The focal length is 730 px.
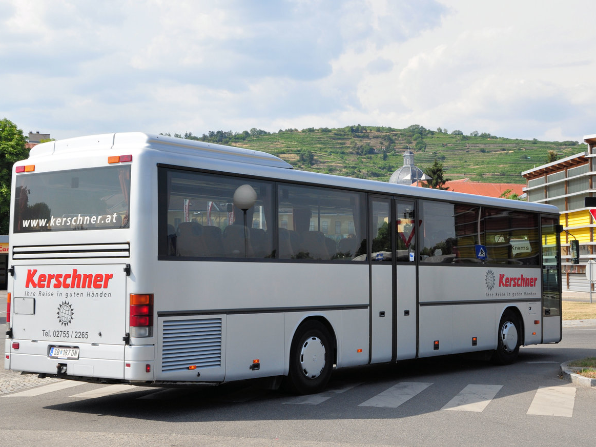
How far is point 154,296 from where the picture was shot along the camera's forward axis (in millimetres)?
8191

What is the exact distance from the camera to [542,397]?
1006 cm

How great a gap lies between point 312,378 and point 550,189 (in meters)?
61.6

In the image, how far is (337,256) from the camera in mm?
10798

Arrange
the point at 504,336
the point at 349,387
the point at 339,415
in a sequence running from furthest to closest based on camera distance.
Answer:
1. the point at 504,336
2. the point at 349,387
3. the point at 339,415

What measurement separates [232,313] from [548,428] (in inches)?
152

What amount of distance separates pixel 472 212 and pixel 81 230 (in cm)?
766

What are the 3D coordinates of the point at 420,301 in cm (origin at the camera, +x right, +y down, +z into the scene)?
(207, 132, 1231)

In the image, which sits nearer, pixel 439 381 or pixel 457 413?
pixel 457 413

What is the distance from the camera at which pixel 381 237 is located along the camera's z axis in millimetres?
11628

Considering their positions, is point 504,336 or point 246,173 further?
point 504,336

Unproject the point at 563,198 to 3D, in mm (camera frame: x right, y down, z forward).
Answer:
(22811, -2180, 62869)

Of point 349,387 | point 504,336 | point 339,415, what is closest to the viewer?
point 339,415

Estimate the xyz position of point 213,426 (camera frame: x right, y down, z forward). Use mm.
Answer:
(-906, 2191, 7881)

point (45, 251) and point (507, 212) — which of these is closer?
point (45, 251)

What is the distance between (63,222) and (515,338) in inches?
379

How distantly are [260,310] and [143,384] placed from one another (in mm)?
1931

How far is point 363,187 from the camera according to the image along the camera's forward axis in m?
11.5

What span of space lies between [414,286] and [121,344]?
18.5 ft

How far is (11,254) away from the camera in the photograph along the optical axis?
9.28 metres

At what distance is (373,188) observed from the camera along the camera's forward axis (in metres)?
11.6

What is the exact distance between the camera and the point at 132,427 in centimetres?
786

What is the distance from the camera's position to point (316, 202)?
10.5m
